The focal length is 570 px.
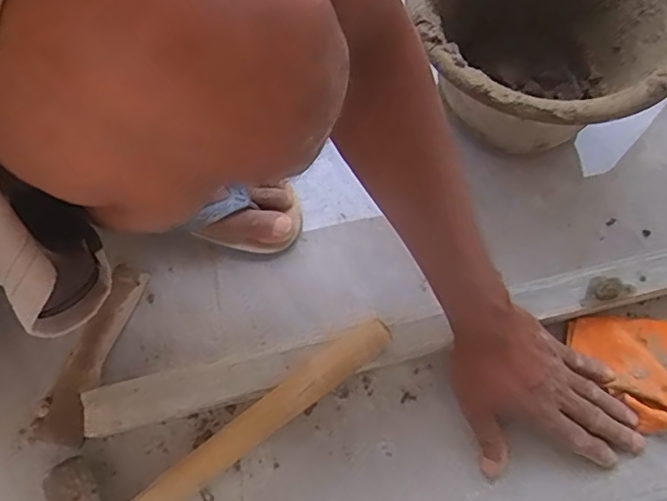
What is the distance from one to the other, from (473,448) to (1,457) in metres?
0.41

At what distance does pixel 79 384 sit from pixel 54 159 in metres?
0.38

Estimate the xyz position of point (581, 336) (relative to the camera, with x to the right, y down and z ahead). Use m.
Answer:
(0.226, 0.076, 0.530)

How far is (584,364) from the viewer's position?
0.51 metres

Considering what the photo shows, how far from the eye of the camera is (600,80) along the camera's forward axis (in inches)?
22.89

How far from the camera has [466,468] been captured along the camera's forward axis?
0.50 m

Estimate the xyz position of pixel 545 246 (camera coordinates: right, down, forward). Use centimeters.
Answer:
(20.6, -0.6, 55.7)

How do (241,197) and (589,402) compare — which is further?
(241,197)

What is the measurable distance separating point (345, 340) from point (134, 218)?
0.26 m

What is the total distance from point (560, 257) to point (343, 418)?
0.25 metres

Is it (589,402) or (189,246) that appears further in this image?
(189,246)

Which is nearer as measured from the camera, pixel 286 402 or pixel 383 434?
pixel 286 402

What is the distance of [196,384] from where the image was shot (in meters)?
0.50

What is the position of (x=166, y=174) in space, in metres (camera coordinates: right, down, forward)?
(-0.062, -0.028, 0.210)

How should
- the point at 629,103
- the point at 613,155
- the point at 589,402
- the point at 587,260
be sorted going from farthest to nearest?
the point at 613,155 > the point at 587,260 > the point at 589,402 > the point at 629,103

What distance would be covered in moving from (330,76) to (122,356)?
428 mm

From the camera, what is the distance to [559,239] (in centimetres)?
56.8

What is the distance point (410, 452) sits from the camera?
51.2 cm

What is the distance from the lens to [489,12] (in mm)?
620

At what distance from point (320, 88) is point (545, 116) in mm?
298

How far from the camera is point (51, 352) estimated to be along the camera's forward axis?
0.54 metres

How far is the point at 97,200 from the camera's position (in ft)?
0.76

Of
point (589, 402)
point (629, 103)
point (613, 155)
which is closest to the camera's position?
point (629, 103)
